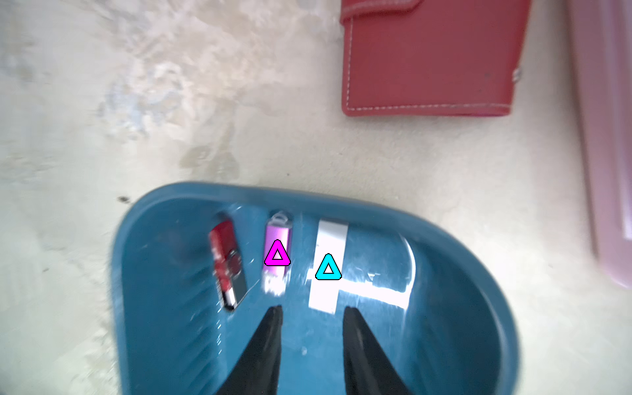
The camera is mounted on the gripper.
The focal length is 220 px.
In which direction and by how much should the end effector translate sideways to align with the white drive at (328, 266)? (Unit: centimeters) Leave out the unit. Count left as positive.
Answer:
-1.0
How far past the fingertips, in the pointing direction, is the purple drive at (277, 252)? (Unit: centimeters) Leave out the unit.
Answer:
5.4
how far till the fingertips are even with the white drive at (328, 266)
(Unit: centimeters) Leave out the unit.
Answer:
5.0
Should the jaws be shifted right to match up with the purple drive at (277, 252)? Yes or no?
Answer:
No
